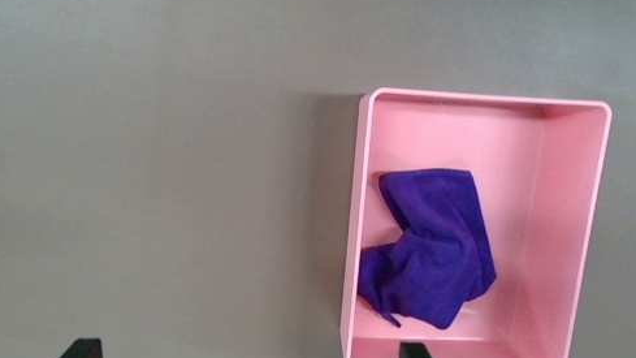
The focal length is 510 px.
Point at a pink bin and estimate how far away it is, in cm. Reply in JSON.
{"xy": [533, 151], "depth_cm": 59.6}
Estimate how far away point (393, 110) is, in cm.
57.9
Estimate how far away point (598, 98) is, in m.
0.59
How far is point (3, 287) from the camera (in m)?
0.60
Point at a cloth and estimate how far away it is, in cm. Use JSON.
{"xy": [420, 277], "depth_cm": 56.5}
